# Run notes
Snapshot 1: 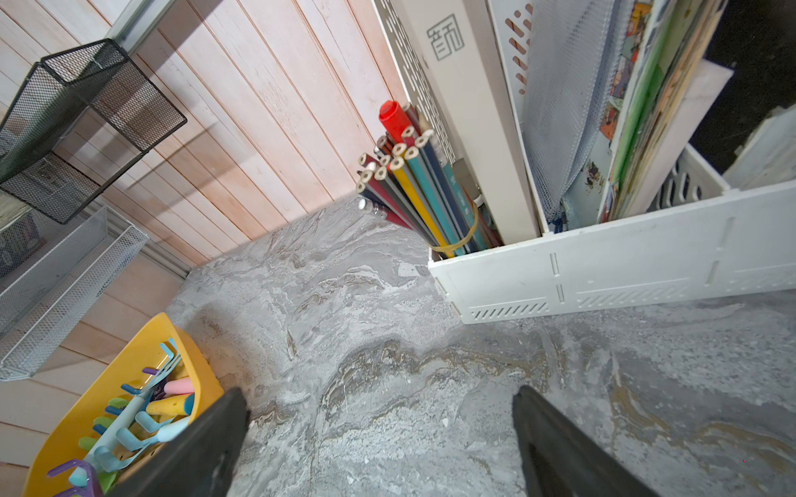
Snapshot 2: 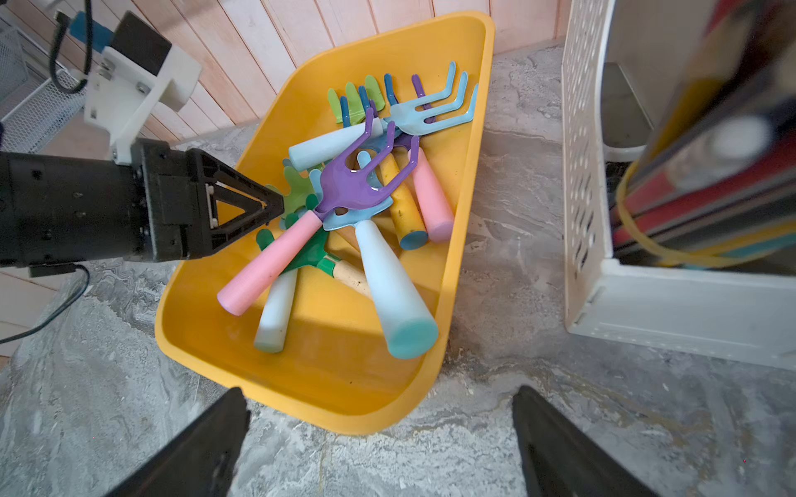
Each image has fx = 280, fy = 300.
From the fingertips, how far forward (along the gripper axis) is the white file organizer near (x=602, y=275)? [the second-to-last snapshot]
That'd be 0.101 metres.
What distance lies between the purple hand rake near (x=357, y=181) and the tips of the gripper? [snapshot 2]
The purple hand rake near (x=357, y=181) is 0.185 metres away.
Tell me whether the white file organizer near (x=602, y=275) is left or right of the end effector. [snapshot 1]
Easy: right.
